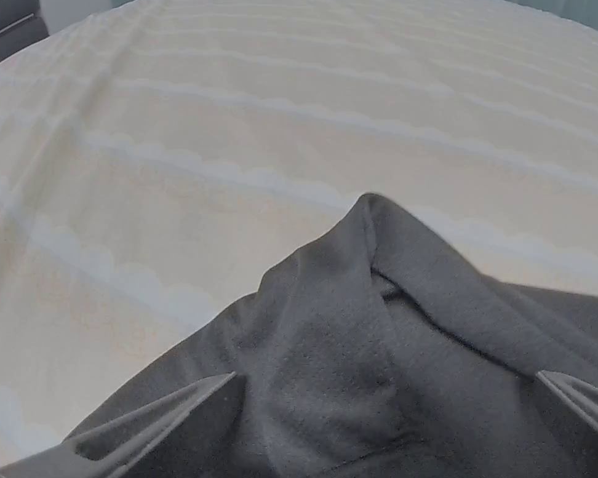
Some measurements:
Between point (189, 123) and point (577, 35), the greater distance from the camera belongs to point (577, 35).
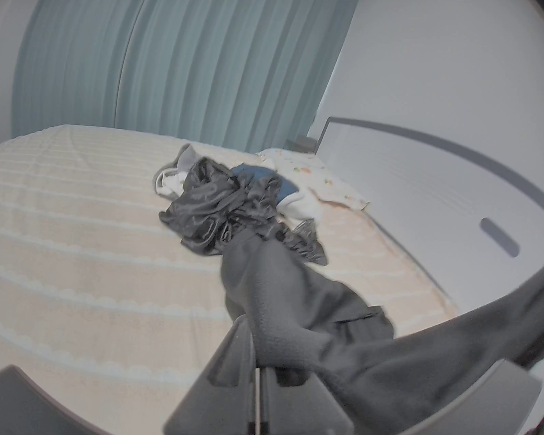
Between point (281, 95) and point (101, 159), the greater distance from the camera belongs to point (281, 95).
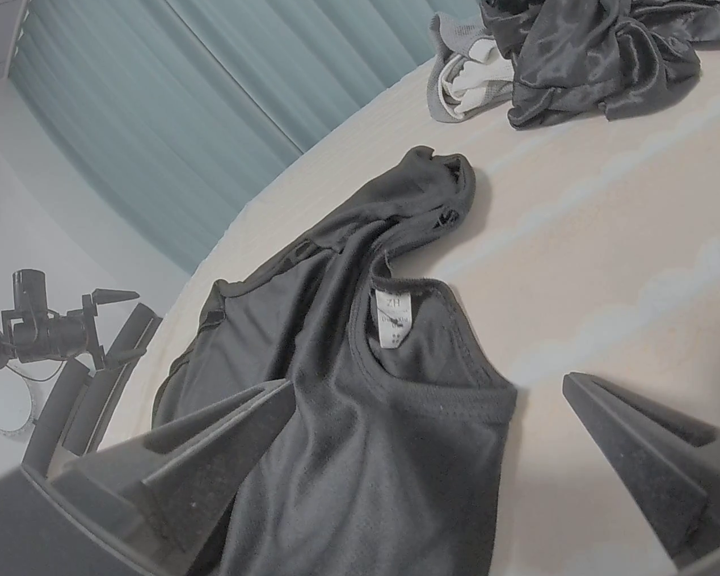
Between point (473, 410) and point (314, 57), the greater distance from the camera belongs to point (314, 57).
